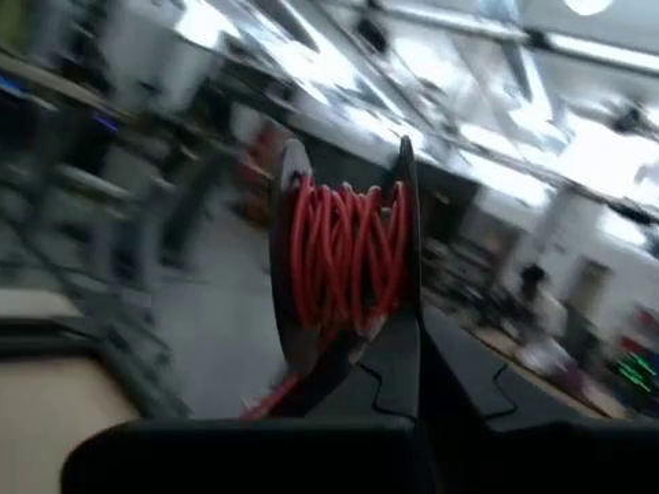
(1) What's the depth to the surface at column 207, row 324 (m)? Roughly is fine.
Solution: About 3.04 metres.
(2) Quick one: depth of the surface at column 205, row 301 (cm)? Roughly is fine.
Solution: About 339 centimetres.
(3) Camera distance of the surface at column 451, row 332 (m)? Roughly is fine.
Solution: I'd say 0.09 metres.
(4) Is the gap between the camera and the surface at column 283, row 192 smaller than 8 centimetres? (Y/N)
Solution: N
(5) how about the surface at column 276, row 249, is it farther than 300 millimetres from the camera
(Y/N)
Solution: N
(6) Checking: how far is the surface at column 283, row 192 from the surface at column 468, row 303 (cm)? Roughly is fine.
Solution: Close to 277 centimetres.
